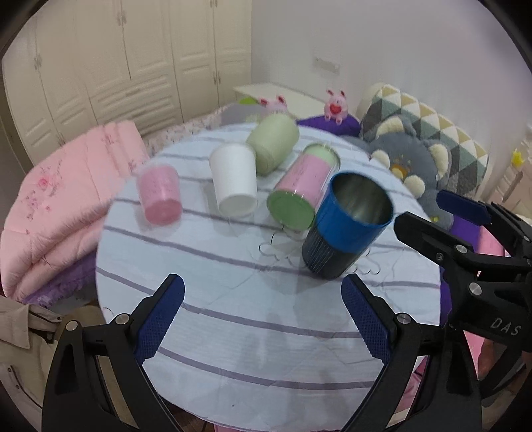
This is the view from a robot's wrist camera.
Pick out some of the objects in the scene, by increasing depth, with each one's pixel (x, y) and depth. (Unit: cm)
pink and green cup: [294, 202], 23.4 cm
pink cup: [158, 185], 24.5 cm
white cup: [232, 165], 26.2 cm
light green cup: [274, 138], 31.3 cm
gray plush toy: [423, 166], 59.4 cm
pink pig toy: [278, 104], 62.6 cm
pink pig toy: [336, 107], 78.0 cm

